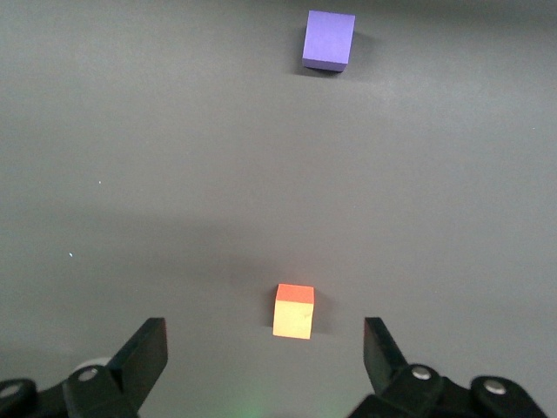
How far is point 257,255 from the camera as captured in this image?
0.572 meters

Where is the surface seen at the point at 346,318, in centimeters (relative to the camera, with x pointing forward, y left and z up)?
(58.3, -11.5, -18.7)

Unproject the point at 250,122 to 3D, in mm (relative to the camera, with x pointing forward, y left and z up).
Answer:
(527, 48, 138)

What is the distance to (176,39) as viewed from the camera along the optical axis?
0.510 meters

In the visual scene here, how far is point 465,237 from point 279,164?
12.59 inches

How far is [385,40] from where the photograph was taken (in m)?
0.488

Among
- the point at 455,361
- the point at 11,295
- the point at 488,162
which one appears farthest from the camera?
the point at 11,295

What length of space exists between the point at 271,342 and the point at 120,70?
0.521 metres

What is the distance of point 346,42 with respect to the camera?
1.444 feet

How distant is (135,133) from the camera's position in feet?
1.788

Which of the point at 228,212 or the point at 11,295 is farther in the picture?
the point at 11,295

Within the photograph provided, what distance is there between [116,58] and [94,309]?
0.441 metres

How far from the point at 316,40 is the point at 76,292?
592mm

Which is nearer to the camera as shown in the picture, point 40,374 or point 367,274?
point 367,274

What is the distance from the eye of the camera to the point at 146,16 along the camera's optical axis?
506mm

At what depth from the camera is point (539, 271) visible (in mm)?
539

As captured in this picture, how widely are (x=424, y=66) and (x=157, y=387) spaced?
72.8cm

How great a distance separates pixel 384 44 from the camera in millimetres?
489

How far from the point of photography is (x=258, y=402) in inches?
24.93

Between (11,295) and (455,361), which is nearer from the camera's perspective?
(455,361)

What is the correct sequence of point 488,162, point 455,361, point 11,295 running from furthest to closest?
point 11,295
point 455,361
point 488,162

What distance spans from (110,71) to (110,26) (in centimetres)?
6.6

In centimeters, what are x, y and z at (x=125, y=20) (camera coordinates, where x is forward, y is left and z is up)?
(51.0, 23.7, 29.0)
